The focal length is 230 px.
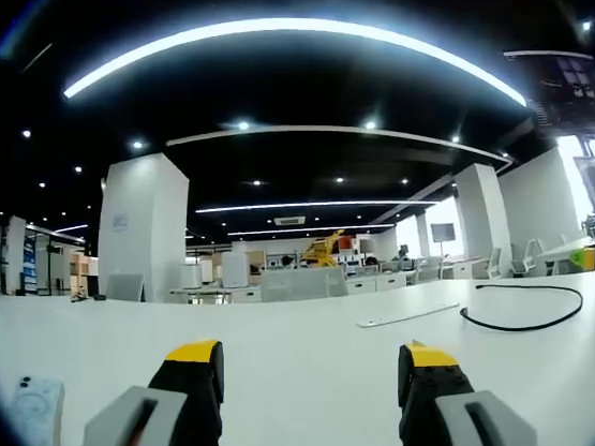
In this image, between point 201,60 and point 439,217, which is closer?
point 201,60

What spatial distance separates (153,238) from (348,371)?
2707mm

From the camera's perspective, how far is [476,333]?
25.2 cm

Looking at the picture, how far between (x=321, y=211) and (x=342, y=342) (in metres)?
5.104

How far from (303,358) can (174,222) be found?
3076mm

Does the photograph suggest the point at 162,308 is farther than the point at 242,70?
No

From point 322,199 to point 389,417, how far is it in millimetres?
5382

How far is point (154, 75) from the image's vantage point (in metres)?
1.682

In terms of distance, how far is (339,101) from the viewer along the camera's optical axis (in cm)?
245.8

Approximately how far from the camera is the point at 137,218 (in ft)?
7.424

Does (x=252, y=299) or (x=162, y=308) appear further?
(x=252, y=299)

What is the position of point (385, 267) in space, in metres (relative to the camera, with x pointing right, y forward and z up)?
(1.621, 3.914, -0.811)

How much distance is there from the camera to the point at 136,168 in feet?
7.828

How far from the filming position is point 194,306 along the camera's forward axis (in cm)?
88.9

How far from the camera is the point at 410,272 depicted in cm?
245.6

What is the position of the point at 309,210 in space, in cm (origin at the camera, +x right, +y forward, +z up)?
(27.9, 537.1, 29.2)

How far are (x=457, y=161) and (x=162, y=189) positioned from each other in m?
5.010

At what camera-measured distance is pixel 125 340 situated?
347 mm

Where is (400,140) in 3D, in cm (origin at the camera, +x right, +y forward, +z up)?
(159.7, 314.1, 130.8)

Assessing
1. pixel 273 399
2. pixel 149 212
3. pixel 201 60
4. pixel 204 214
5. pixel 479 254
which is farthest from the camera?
pixel 204 214

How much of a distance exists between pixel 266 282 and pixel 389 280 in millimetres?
1797

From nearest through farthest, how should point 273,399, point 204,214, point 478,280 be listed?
point 273,399, point 478,280, point 204,214

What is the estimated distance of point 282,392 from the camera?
0.694ft
